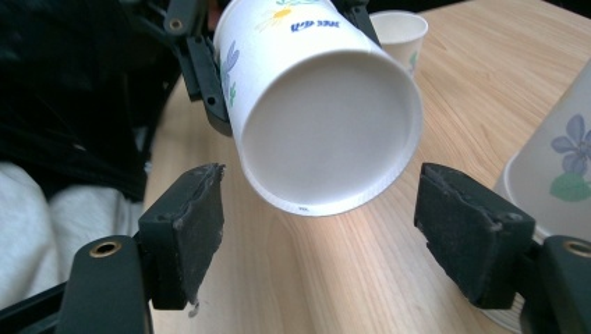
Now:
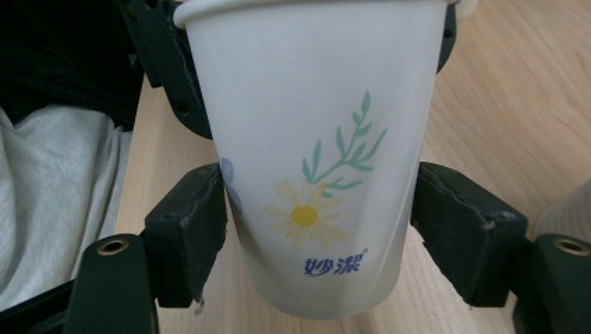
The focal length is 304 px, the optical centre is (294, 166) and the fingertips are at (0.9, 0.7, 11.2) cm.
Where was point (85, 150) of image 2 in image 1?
[107, 222]
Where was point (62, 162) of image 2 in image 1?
[90, 232]
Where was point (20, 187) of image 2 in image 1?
[58, 255]
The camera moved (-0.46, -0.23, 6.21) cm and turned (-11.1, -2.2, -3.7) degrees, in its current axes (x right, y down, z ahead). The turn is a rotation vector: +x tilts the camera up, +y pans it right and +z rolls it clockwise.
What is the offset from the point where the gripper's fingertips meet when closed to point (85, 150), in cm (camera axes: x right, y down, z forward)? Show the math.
Match in image 1: (107, 222)
Lens distortion: small
Without the rotation = (107, 222) rotated by (11.1, 2.2, 3.7) degrees = (124, 151)
Shift in x = 124 − 85 = 39 px
Pixels from centre = 124 − 294 = -170 px
Depth = (focal length × move right − pixels from centre × move ahead) / shift = (304 × (-0.46) − (-170) × 6.21) / 39 = (-139.84 − (-1055.7)) / 39 = 915.86 / 39 = 23.5 cm
Right of the camera ≈ -16.3 cm
Down from the camera ≈ -1.2 cm
From the fingertips = (right, down, depth) − fingertips = (-16.3, -1.2, 23.5) − (0.9, 0.7, 11.2) = (-17.2, -1.9, 12.3) cm
Between the fingers? no
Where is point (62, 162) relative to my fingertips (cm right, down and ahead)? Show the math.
Match in image 1: (90, 232)
Lens distortion: small
Without the rotation = (90, 232) rotated by (11.1, 2.2, 3.7) degrees = (108, 159)
Shift in x = 108 − 62 = 46 px
Pixels from centre = 108 − 294 = -186 px
Depth = (focal length × move right − pixels from centre × move ahead) / shift = (304 × (-0.46) − (-186) × 6.21) / 46 = (-139.84 − (-1155.06)) / 46 = 1015.22 / 46 = 22.1 cm
Right of the camera ≈ -17.1 cm
Down from the camera ≈ -0.3 cm
From the fingertips = (right, down, depth) − fingertips = (-17.1, -0.3, 22.1) − (0.9, 0.7, 11.2) = (-18.0, -1.0, 10.9) cm
Between the fingers? no
